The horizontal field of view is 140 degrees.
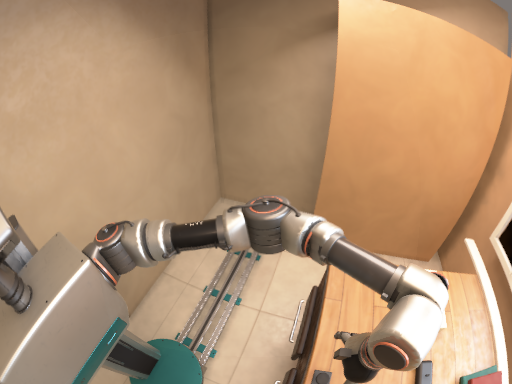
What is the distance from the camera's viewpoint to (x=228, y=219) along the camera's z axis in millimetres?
402

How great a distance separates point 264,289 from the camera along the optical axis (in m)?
1.471

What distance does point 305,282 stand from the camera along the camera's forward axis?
1.510 m

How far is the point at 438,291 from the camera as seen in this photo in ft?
0.551

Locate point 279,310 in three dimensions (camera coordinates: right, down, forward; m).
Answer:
(0.167, 0.842, 1.324)

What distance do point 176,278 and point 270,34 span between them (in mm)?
2063

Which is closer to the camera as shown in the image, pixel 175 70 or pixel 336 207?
pixel 175 70

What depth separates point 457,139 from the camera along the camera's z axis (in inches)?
36.29

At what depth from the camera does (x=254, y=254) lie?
1.704 metres

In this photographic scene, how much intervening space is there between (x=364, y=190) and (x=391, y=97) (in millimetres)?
699

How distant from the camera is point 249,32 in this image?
1.320 metres

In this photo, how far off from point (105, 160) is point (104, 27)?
717mm

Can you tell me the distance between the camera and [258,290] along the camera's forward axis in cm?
146.4

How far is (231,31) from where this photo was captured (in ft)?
4.430

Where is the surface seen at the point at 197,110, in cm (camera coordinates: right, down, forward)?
(-48.9, -68.2, 162.0)

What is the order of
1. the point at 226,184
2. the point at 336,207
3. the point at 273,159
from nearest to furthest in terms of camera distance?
the point at 336,207 → the point at 273,159 → the point at 226,184

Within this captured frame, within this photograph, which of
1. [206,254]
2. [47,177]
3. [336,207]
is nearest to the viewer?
[47,177]

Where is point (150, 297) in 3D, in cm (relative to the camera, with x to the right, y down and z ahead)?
(-82.4, 82.4, 135.4)

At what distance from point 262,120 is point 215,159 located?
0.669 m

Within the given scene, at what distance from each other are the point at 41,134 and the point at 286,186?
192.9cm

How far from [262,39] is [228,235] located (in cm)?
157.5

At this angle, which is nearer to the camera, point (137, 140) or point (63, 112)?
point (63, 112)
